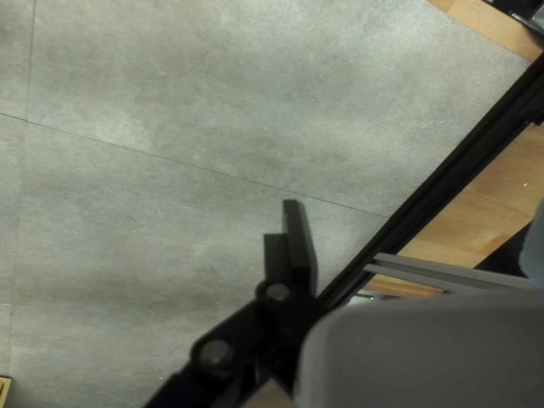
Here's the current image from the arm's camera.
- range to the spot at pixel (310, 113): 11.5 inches
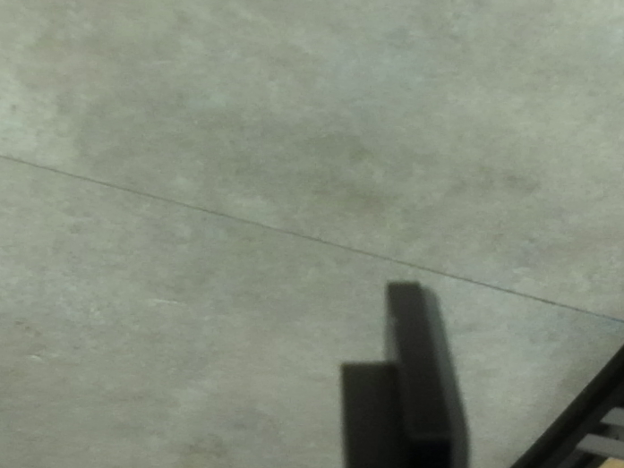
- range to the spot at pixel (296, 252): 13.1 inches
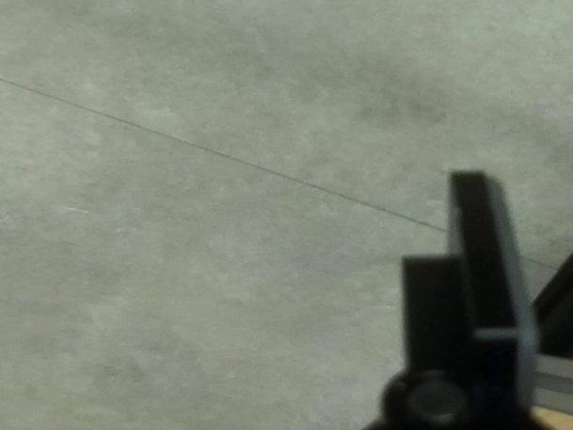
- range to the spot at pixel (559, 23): 12.7 inches
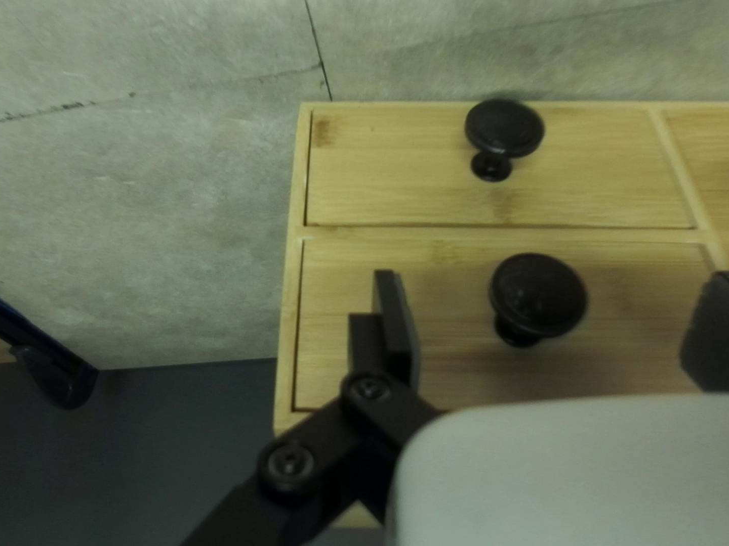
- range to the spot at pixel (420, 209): 8.7 inches
